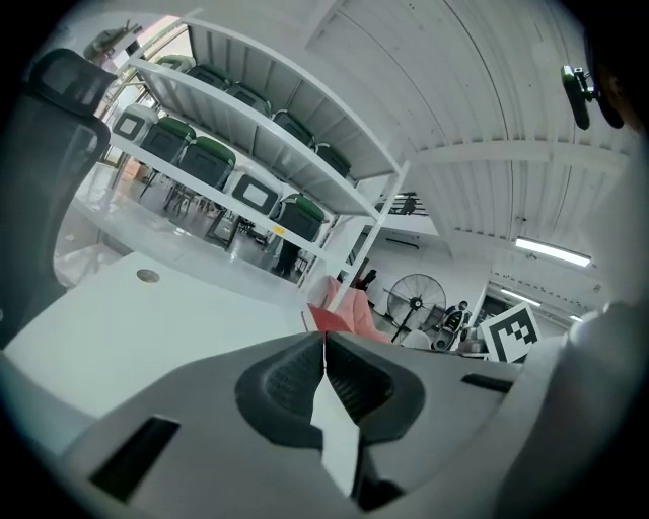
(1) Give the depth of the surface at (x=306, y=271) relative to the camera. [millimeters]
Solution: 1641 millimeters
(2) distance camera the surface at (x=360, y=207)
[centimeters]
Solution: 111 centimeters
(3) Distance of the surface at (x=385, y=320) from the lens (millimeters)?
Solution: 4319 millimeters
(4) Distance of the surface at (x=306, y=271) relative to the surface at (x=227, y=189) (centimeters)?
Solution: 111 centimeters
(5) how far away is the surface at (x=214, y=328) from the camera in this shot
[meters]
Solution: 0.27 meters
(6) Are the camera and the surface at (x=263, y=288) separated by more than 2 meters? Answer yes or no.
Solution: no
